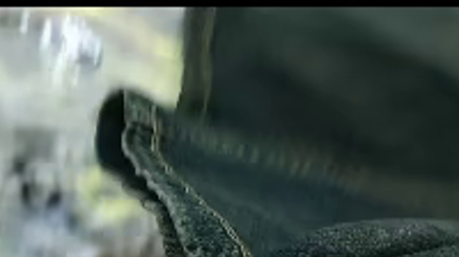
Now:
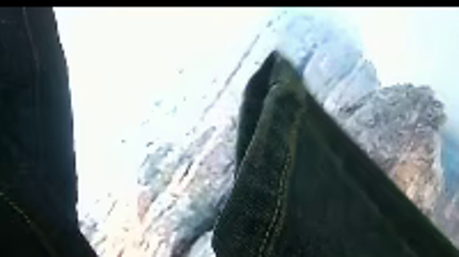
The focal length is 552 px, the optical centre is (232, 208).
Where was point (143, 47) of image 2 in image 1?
out of view
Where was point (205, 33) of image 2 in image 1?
out of view
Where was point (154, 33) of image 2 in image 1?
out of view
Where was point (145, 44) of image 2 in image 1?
out of view
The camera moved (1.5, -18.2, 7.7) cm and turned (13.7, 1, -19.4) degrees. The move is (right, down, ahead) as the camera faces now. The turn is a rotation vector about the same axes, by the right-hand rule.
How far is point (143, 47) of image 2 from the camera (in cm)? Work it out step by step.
Same point in image 1: out of view, so can't triangulate
Depth ≈ 28.8 cm
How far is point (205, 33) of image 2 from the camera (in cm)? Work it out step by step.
Same point in image 1: out of view, so can't triangulate
Depth ≈ 29.9 cm
